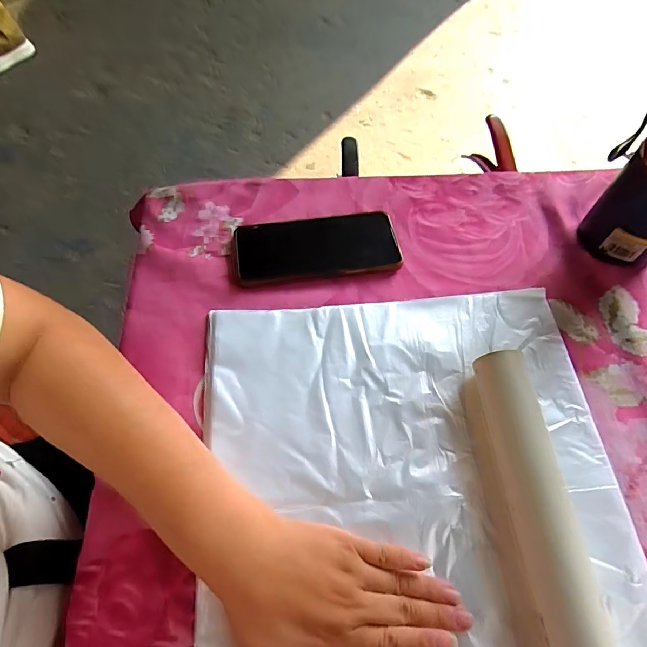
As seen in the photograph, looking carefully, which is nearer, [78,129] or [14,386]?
[14,386]

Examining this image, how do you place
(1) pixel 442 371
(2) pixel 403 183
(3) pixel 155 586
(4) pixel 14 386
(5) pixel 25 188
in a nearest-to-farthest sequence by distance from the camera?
(4) pixel 14 386
(3) pixel 155 586
(1) pixel 442 371
(2) pixel 403 183
(5) pixel 25 188

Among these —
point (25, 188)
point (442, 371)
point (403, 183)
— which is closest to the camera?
point (442, 371)

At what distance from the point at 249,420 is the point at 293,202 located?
247 mm

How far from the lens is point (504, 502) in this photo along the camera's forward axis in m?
0.29

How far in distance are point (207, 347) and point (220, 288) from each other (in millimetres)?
66

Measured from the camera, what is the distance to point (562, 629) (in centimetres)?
24.6

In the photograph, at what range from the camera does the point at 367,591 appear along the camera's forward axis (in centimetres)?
25.5

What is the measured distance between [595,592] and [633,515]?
8.8 centimetres

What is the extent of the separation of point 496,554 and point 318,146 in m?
1.32

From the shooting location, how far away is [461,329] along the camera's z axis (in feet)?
1.22

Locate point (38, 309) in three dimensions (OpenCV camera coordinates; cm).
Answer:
(-18.0, -0.8, 26.2)

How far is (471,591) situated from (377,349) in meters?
0.19

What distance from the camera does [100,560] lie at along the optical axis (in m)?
0.29

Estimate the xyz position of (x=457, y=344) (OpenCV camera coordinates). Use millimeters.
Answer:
(117, 19, 366)

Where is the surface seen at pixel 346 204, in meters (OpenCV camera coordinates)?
(0.025, -0.129, 0.461)

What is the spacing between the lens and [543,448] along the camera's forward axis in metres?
0.29

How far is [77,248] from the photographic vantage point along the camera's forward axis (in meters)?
1.14

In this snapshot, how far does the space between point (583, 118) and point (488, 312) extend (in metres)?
1.68

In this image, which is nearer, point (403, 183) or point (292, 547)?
point (292, 547)

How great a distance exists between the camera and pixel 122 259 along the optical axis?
3.708ft

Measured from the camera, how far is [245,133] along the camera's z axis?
1411 mm

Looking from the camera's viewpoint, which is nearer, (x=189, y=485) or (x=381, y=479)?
(x=189, y=485)
